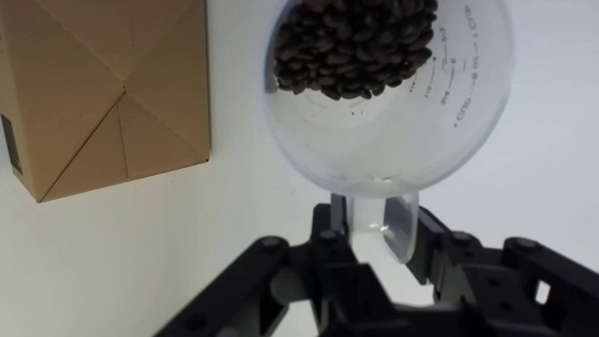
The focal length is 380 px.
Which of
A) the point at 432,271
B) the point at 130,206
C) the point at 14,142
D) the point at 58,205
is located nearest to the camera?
the point at 432,271

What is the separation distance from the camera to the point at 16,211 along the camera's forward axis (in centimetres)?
121.0

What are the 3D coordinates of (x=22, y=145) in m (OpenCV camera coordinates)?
(-0.707, -0.059, 0.960)

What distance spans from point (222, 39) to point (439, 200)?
0.813 meters

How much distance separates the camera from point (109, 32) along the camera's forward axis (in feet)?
3.264

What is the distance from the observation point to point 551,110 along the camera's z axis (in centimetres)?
61.9

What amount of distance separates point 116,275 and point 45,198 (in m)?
0.655

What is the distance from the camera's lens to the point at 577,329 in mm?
109

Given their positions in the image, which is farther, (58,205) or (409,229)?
(58,205)

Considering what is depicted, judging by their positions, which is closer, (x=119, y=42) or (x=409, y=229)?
(x=409, y=229)

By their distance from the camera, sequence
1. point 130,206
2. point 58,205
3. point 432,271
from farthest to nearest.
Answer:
point 130,206
point 58,205
point 432,271

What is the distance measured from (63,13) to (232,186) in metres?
0.692

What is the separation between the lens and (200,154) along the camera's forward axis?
1348 mm

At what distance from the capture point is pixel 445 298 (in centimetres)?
12.3

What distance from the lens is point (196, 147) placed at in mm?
1322

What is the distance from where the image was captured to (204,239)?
5.087 ft

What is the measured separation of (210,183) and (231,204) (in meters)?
0.130

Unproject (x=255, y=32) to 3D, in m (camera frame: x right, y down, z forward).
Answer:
(-0.126, -0.390, 1.082)

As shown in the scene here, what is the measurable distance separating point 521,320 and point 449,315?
0.016m

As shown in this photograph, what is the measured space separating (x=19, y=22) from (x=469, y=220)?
107.2 centimetres

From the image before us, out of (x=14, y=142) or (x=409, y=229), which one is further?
(x=14, y=142)

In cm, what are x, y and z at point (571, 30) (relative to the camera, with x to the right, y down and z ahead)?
(41.6, -21.1, 58.1)

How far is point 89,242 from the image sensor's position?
1.424m
